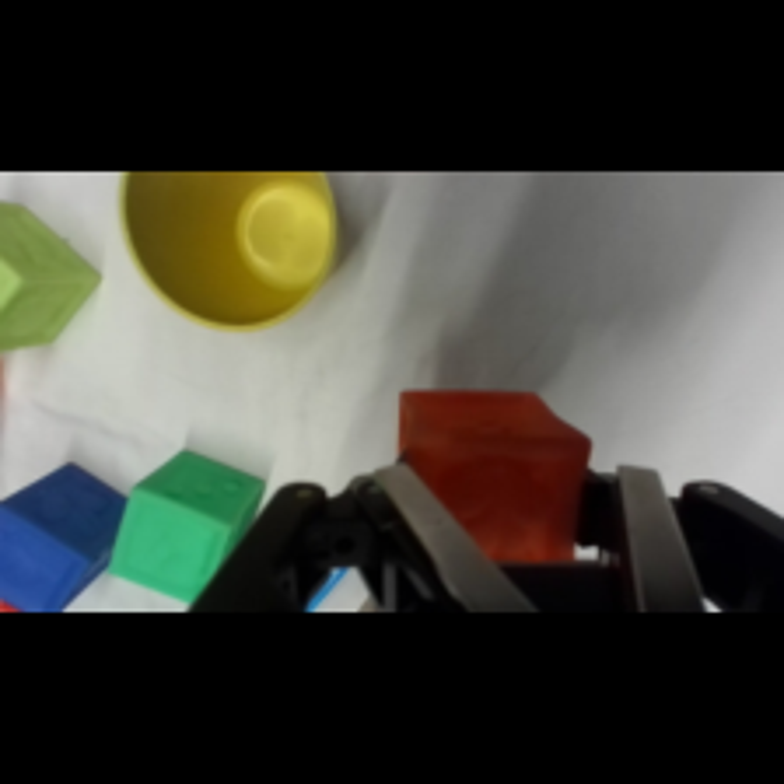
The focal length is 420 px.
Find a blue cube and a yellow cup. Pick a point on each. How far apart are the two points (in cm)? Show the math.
Blue cube: pixel (57, 533), depth ~ 22.9 cm
Yellow cup: pixel (232, 243), depth ~ 21.9 cm
Gap across the image ~ 18.3 cm
Depth gap = 22.9 - 21.9 = 1.0 cm
Total distance = sqrt(gap across the image**2 + depth gap**2) = sqrt(18.3**2 + 1.0**2) = 18.3 cm
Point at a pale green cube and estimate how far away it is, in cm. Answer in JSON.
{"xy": [36, 278], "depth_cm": 19.8}
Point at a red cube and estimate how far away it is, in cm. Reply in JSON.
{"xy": [491, 470], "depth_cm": 12.5}
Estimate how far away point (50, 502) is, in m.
0.240
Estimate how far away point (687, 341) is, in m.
0.231
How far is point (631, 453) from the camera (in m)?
0.249
